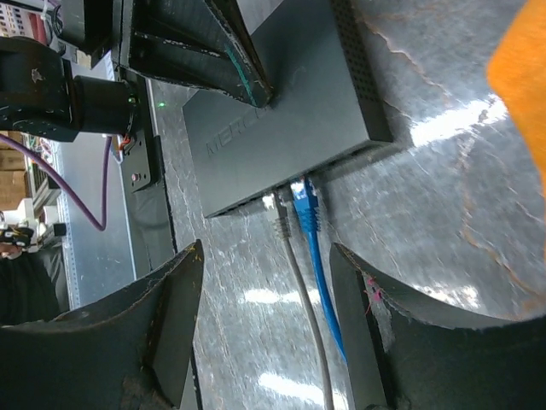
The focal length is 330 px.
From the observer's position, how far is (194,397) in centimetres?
36.0

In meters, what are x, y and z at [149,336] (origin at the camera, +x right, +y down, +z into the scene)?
(-0.030, 0.032, 0.082)

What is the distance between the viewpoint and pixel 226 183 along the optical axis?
0.248 metres

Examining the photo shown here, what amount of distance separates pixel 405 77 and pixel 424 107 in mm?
19

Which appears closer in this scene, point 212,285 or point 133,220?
point 212,285

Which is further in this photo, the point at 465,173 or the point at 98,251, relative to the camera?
the point at 98,251

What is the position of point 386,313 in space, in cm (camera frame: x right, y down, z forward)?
(2.8, 2.5, 7.9)

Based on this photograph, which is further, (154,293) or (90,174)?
(90,174)

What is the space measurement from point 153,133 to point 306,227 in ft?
0.869

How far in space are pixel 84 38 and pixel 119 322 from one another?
144 mm

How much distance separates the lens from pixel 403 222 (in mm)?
176

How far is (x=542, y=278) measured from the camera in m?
0.135

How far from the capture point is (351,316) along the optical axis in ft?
0.373

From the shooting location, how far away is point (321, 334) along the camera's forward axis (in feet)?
0.734

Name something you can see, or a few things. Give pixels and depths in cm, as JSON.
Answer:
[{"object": "grey plug", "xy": [281, 217], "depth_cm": 22.3}, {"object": "blue plug", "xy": [304, 205], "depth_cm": 20.4}]

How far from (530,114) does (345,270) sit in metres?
0.088

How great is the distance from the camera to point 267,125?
0.211m

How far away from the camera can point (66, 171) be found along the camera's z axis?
709 millimetres
